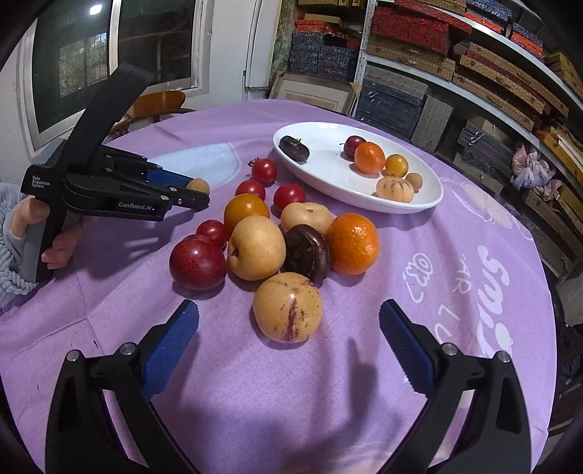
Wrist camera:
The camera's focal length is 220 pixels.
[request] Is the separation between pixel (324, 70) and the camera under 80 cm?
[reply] Nope.
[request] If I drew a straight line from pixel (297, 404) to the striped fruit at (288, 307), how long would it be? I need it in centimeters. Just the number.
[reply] 6
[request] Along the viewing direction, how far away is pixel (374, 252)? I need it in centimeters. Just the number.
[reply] 16
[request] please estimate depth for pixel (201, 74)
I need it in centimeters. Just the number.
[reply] 108
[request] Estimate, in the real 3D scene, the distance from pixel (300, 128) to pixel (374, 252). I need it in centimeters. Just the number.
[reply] 28
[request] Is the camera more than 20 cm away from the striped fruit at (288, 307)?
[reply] Nope.
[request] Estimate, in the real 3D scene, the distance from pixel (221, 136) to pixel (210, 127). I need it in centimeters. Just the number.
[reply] 8
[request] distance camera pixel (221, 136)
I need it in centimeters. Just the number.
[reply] 36
